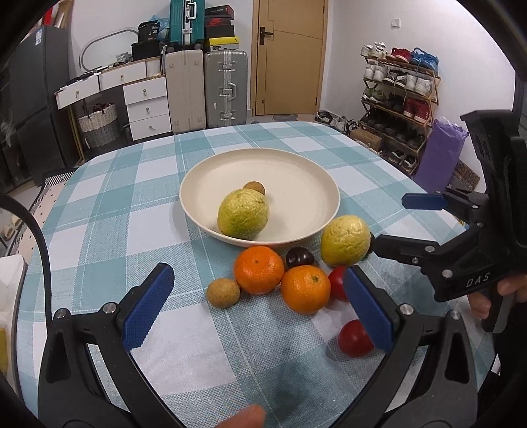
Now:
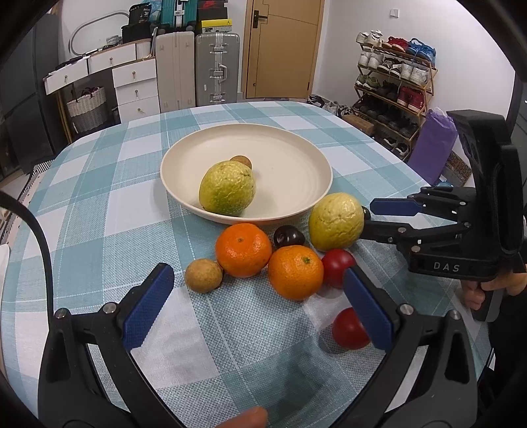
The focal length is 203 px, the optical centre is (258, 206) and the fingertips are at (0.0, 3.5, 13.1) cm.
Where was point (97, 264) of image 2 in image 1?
[120, 281]
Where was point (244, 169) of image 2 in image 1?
[259, 197]
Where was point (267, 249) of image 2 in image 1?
[280, 269]
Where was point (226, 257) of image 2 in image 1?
[244, 277]
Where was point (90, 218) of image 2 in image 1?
[111, 237]
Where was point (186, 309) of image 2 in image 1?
[207, 323]
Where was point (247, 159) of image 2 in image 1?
[260, 185]
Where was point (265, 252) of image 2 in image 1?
[278, 271]
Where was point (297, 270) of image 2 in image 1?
[307, 287]
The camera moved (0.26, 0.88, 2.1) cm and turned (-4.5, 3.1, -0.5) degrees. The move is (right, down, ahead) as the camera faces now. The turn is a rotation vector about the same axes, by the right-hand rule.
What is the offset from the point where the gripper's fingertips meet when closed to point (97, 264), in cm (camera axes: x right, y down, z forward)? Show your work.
In image 1: (120, 281)
Lens distortion: too large to triangulate
Depth by eye ≈ 16.0 cm
Right of the camera ≈ -17.3 cm
Down from the camera ≈ 6.2 cm
From the fingertips = (right, down, depth) - fingertips = (-17.3, 6.2, 16.0) - (0.0, 3.5, 13.1) = (-17.3, 2.7, 2.9) cm
Between the fingers? no
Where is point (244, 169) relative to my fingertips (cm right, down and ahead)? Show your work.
In image 1: (259, 197)
Lens distortion: too large to triangulate
Depth by eye ≈ 19.5 cm
Right of the camera = (x - centre x) × depth / focal length = (244 - 258) × 19.5 / 203 = -1.3 cm
Down from the camera = (y - centre y) × depth / focal length = (169 - 206) × 19.5 / 203 = -3.6 cm
From the fingertips = (right, down, depth) - fingertips = (-1.3, -3.6, 19.5) - (0.0, 3.5, 13.1) = (-1.3, -7.1, 6.4) cm
Between the fingers? no
